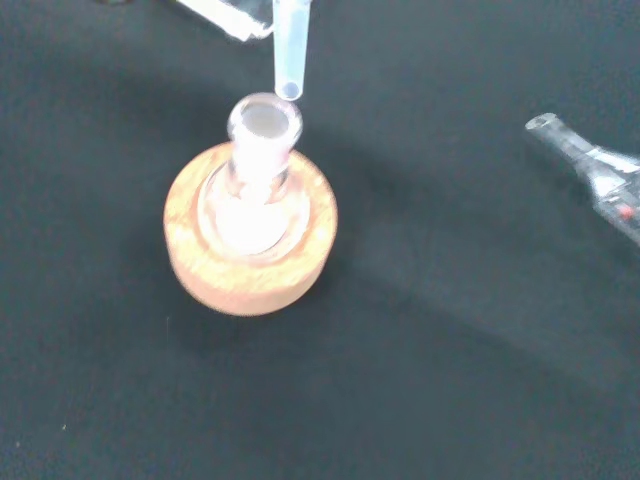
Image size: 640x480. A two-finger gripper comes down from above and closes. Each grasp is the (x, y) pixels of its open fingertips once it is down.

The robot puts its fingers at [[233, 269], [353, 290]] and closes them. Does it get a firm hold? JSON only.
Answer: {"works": false, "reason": "slips"}

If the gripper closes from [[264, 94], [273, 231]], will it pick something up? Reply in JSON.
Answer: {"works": true}

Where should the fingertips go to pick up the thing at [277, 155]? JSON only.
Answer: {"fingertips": [[188, 156], [328, 179]]}

